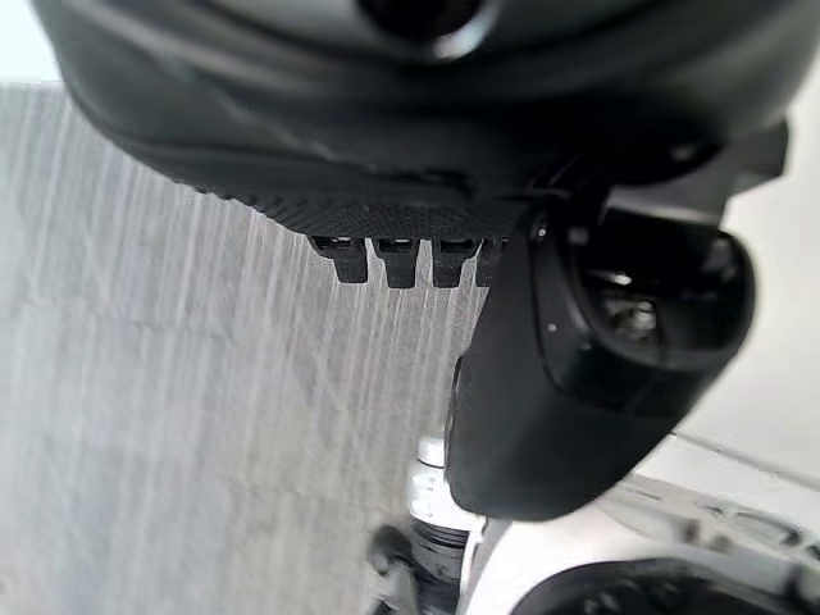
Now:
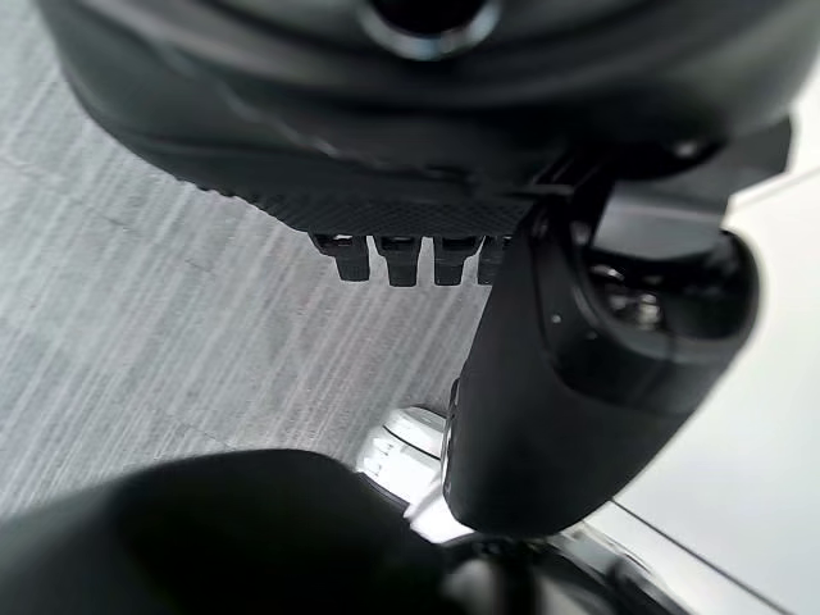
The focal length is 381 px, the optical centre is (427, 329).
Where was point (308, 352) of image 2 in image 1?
[340, 383]
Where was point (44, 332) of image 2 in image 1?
[116, 441]
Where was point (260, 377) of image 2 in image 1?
[306, 420]
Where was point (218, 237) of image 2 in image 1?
[225, 304]
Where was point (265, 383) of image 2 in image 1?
[312, 425]
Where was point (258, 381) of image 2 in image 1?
[305, 425]
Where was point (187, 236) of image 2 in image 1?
[200, 313]
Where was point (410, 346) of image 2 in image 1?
[436, 342]
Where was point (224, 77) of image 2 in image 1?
on the gripper
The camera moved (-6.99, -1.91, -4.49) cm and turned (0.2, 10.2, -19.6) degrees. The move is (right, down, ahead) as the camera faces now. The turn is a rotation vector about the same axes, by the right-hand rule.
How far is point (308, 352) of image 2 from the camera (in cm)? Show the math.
Match in image 1: (340, 383)
Lens distortion: small
Corrected for the turn = (340, 383) rotated by (-0.2, -10.2, 19.6) degrees = (251, 341)
Shift in x = 251 - 308 = -57 px
Pixels from centre = 251 - 427 = -176 px
Depth = (focal length · move right - pixels from centre · move ahead) / shift = (381 · (-6.99) - (-176) · (-4.49)) / (-57) = (-2663.19 - 790.24) / (-57) = -3453.43 / (-57) = 60.6 cm
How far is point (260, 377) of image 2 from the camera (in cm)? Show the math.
Match in image 1: (306, 420)
Lens distortion: small
Corrected for the turn = (306, 420) rotated by (-0.2, -10.2, 19.6) degrees = (200, 367)
Shift in x = 200 - 260 = -60 px
Pixels from centre = 200 - 427 = -227 px
Depth = (focal length · move right - pixels from centre · move ahead) / shift = (381 · (-6.99) - (-227) · (-4.49)) / (-60) = (-2663.19 - 1019.23) / (-60) = -3682.42 / (-60) = 61.4 cm
